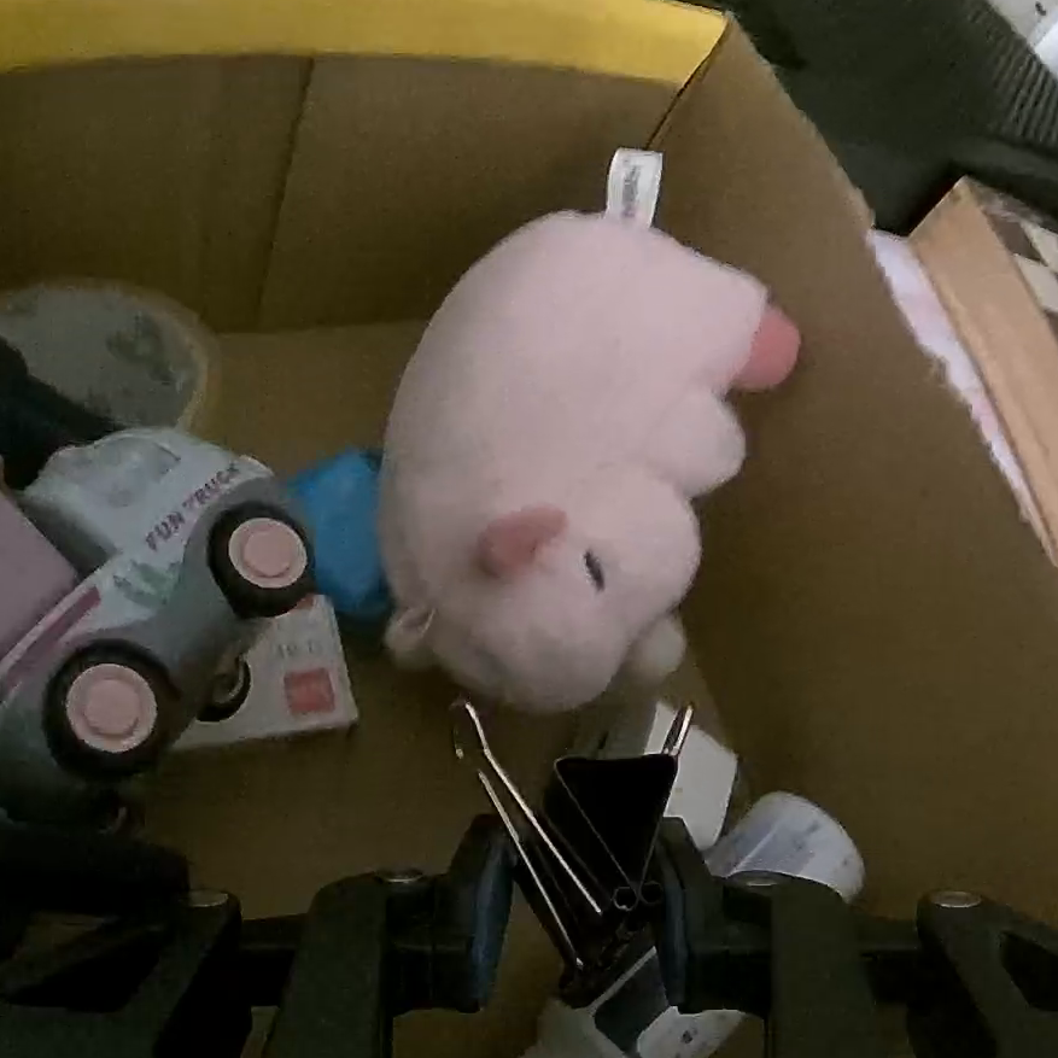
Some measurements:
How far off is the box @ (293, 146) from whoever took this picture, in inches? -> About 6.8 inches
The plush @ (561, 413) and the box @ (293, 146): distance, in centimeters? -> About 9.2 centimeters
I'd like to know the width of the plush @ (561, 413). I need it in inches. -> About 2.5 inches
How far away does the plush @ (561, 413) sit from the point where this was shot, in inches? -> About 6.3 inches
